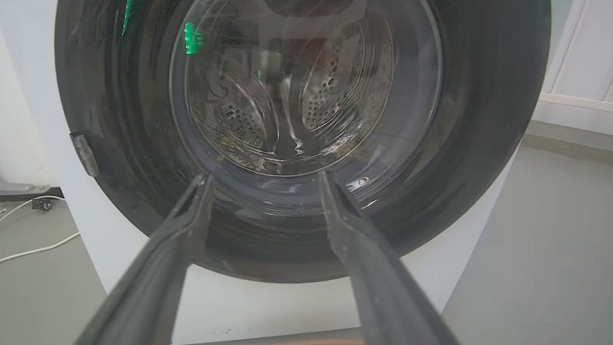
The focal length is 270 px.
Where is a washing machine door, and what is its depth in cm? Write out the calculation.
Pixel: (473, 109)
Edges: (69, 127), (526, 127)
Span in pixels = 526 - 69 = 457 px
Physical span ≈ 49.0 cm
Depth = focal length · physical span / span in pixels = 270 · 49.0 / 457 = 28.9 cm
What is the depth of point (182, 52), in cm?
28.6
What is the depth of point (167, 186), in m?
0.317
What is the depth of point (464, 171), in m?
0.323
